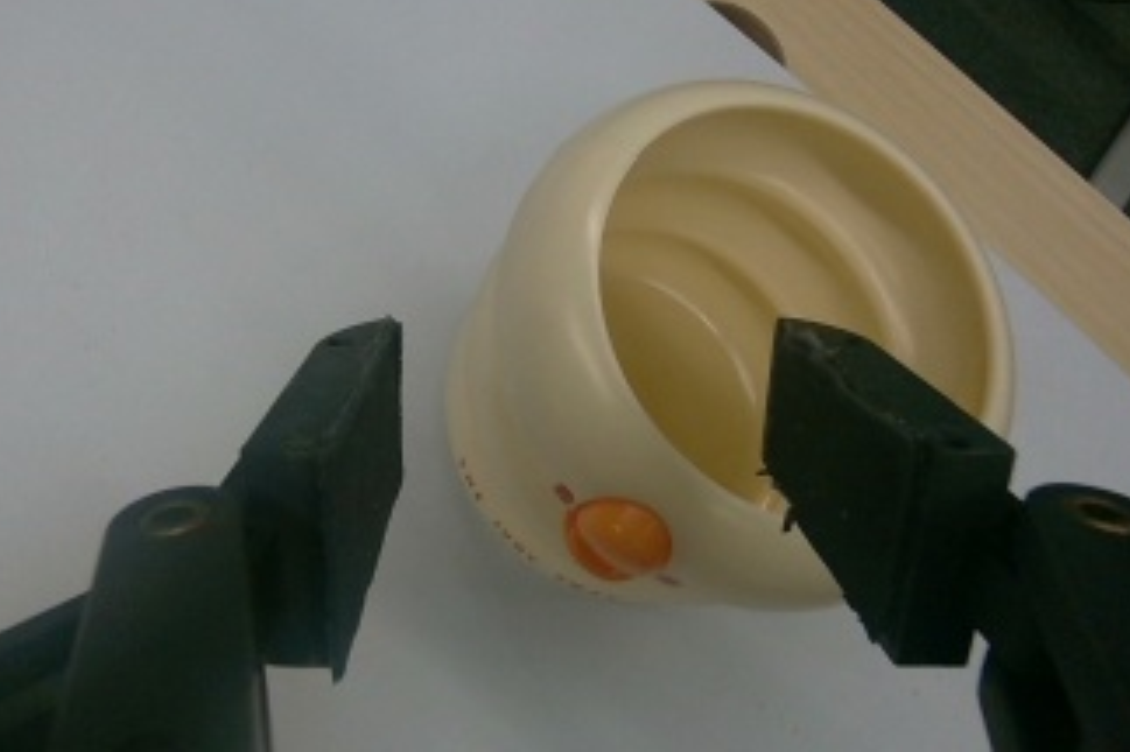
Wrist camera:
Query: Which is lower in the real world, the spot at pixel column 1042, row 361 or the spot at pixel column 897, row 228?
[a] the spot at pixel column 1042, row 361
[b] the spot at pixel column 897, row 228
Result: [a] the spot at pixel column 1042, row 361
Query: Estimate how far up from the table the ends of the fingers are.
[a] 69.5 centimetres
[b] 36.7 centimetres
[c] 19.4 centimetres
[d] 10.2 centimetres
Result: [d] 10.2 centimetres
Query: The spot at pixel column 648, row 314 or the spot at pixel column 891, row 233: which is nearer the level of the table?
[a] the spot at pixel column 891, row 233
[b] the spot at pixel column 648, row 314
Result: [b] the spot at pixel column 648, row 314
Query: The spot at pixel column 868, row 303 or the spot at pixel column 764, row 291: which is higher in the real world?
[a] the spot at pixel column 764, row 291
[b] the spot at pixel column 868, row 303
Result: [b] the spot at pixel column 868, row 303
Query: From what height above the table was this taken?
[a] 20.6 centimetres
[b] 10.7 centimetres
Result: [a] 20.6 centimetres
